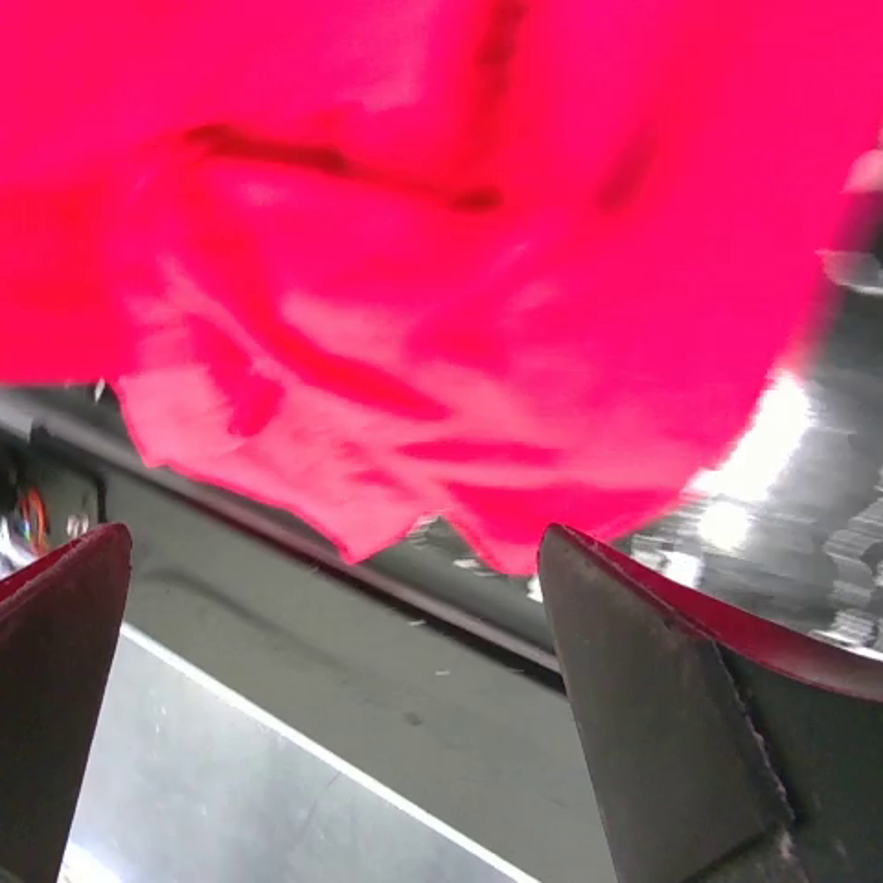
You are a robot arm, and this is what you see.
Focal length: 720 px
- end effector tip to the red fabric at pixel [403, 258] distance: 5.2 in
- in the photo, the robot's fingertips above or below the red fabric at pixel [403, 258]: below
